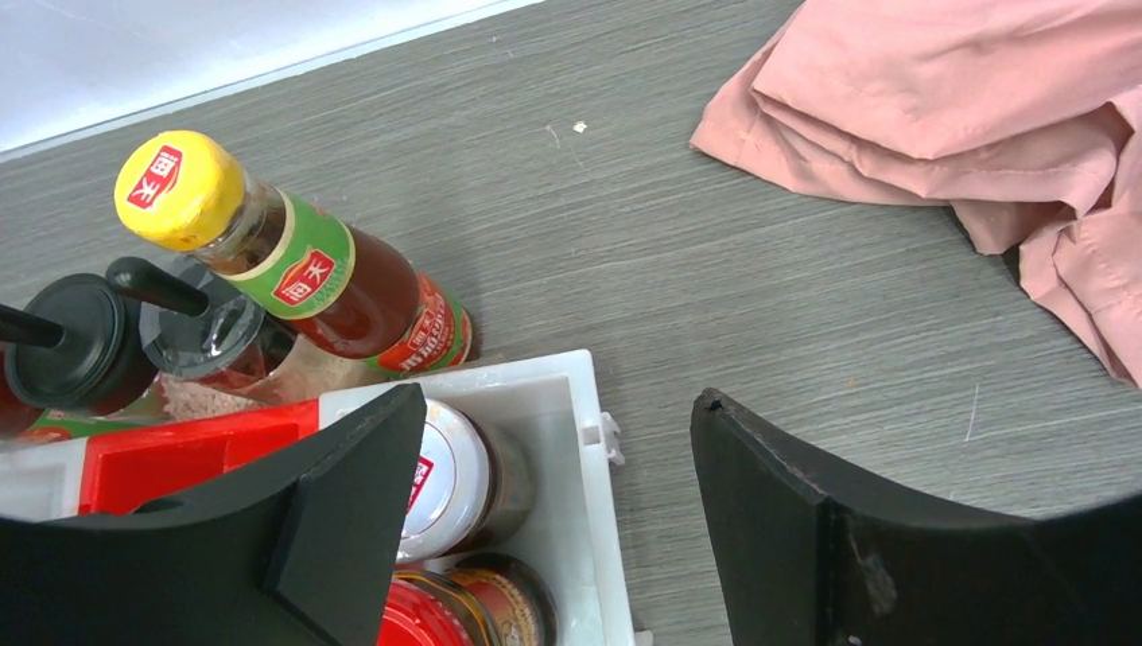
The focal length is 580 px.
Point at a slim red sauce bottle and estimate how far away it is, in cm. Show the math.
Location: (319, 272)
Endpoints: (268, 312), (327, 216)
Apparent span = sqrt((327 - 268)^2 + (312 - 216)^2) = 113 px
True span: about 3.9 cm
Distance = focal length * true span / apparent span = 580 * 3.9 / 113 = 20.0 cm
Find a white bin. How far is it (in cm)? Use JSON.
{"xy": [533, 396], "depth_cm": 25.7}
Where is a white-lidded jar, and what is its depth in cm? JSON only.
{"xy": [473, 490], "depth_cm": 21.0}
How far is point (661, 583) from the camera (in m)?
0.278
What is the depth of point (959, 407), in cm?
27.2
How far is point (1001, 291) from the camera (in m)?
0.282
